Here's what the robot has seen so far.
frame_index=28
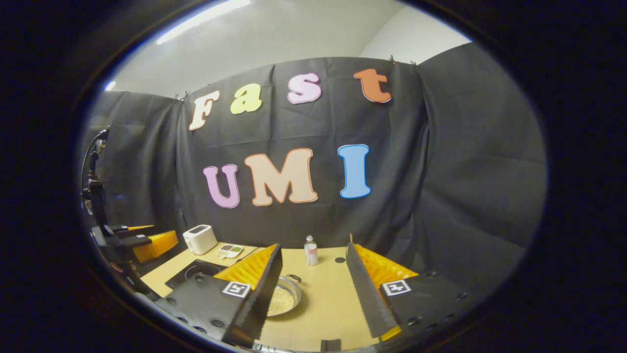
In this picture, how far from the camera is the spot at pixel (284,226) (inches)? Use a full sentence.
The z-distance from the camera to the spot at pixel (284,226) is 35.1 inches.

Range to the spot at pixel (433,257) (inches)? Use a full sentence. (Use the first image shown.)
The range from the camera to the spot at pixel (433,257) is 24.6 inches.

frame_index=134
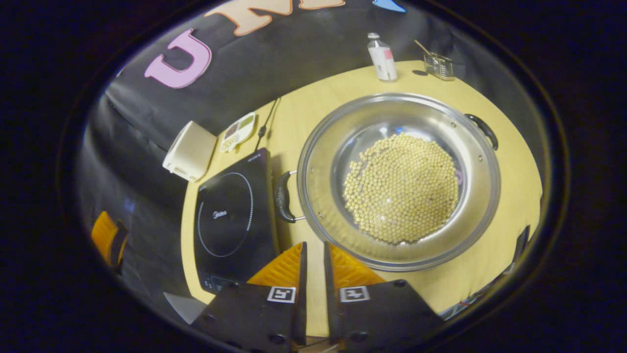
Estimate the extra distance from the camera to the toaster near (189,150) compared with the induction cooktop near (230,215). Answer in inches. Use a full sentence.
Compared with the induction cooktop near (230,215), the toaster near (189,150) is farther from the lens by 6.2 inches.

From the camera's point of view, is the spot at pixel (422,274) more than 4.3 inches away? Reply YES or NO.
YES

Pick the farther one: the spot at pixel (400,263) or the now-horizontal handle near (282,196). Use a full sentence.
Out of the spot at pixel (400,263) and the now-horizontal handle near (282,196), the one further from the camera is the now-horizontal handle near (282,196).

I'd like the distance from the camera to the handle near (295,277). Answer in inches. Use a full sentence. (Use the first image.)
From where the picture was taken, the handle near (295,277) is about 22.7 inches away.

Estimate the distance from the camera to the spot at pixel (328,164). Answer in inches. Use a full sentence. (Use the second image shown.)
Relative to the camera, the spot at pixel (328,164) sits at a depth of 9.9 inches.

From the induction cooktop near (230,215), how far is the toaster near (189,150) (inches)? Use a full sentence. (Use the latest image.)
The distance separating the induction cooktop near (230,215) and the toaster near (189,150) is roughly 15.3 inches.

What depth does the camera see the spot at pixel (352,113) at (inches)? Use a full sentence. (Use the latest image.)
The distance from the camera to the spot at pixel (352,113) is 9.7 inches.

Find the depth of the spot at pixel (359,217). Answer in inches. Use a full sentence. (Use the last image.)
From where the picture was taken, the spot at pixel (359,217) is about 8.7 inches away.

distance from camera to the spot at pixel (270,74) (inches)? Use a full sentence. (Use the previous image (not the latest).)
The camera is separated from the spot at pixel (270,74) by 31.6 inches.

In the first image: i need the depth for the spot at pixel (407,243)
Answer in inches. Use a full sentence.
The photo places the spot at pixel (407,243) at a depth of 32.6 inches.

